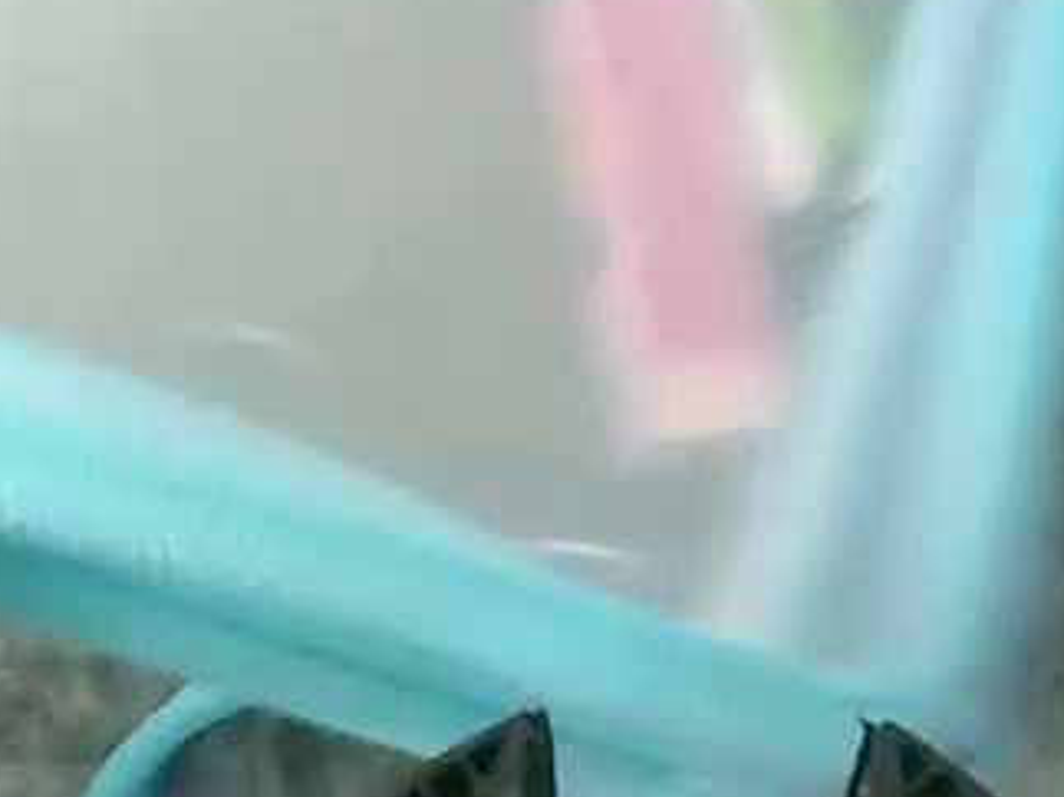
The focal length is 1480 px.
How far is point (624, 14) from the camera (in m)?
0.23
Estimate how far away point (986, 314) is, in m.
0.23
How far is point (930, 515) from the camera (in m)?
0.23
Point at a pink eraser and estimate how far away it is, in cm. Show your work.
Pixel: (647, 103)
Opposite edges: (584, 204), (749, 176)
Size in pixels = √((749 − 584)² + (204 − 176)²) = 167 px
Physical size ≈ 2.6 cm
Distance = focal length × physical size / size in pixels = 1480 × 2.6 / 167 = 23.0 cm
